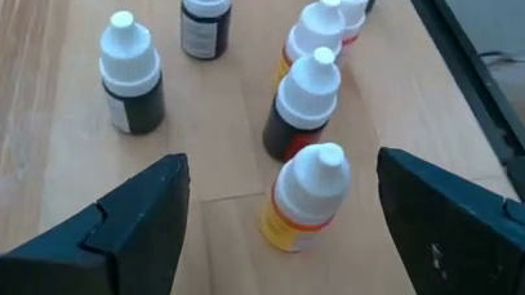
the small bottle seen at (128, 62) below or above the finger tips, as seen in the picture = above
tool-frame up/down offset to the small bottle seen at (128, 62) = up by 2.2 centimeters
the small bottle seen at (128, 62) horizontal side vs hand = left
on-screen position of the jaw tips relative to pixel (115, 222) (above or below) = above
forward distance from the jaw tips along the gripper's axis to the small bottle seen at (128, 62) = 1.6 centimeters
